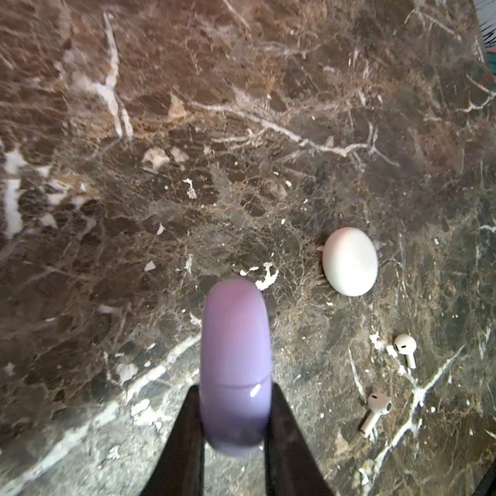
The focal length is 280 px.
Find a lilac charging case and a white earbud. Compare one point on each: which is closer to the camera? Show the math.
Lilac charging case: at (237, 352), depth ≈ 7.6 cm
White earbud: at (380, 404), depth ≈ 21.2 cm
Compare the depths: 7.6 < 21.2
Closer: lilac charging case
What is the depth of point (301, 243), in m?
0.211
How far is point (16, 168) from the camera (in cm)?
13.1
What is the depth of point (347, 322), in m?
0.224
